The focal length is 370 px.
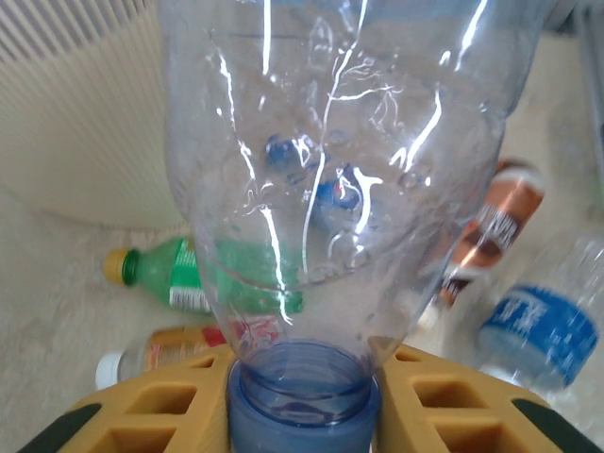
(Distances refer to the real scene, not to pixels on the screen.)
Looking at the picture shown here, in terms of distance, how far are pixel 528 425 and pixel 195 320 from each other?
0.29 meters

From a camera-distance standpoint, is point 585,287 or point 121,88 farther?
point 585,287

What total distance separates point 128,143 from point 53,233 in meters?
0.18

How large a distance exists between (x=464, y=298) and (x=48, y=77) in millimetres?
331

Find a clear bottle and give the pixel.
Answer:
[340, 189]

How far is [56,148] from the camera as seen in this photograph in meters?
0.22

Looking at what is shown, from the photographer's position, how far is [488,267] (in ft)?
0.98

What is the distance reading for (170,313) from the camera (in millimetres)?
314

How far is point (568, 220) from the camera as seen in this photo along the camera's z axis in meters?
0.36

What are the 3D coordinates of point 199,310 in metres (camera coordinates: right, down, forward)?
(-0.074, 0.065, 0.277)

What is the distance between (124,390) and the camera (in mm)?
65

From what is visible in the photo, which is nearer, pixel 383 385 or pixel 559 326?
pixel 383 385

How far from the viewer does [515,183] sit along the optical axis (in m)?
0.30

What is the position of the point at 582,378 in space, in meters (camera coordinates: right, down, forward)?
(0.225, 0.122, 0.288)

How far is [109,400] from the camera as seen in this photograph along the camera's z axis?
6.1cm

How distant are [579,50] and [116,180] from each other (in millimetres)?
571

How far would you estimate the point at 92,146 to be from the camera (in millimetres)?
228

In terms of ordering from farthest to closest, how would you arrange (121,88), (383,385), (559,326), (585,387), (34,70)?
(585,387)
(559,326)
(121,88)
(34,70)
(383,385)
